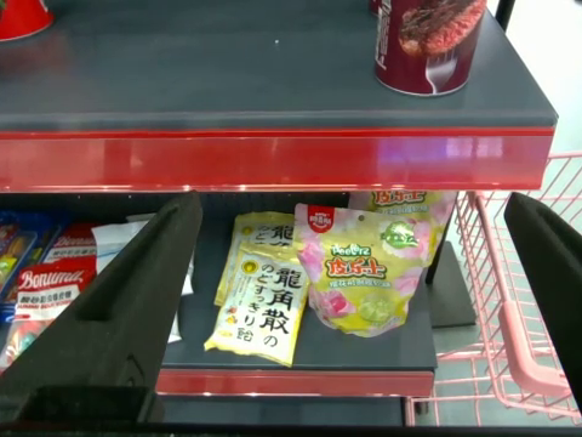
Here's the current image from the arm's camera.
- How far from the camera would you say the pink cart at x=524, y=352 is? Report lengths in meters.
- 0.338 m
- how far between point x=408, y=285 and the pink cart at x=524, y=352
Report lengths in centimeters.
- 17.9 cm
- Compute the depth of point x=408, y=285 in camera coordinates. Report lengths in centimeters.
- 50.6 cm
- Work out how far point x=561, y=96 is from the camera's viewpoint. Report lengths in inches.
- 75.2 in
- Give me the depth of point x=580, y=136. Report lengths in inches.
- 67.3 in
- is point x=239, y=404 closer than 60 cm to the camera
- no
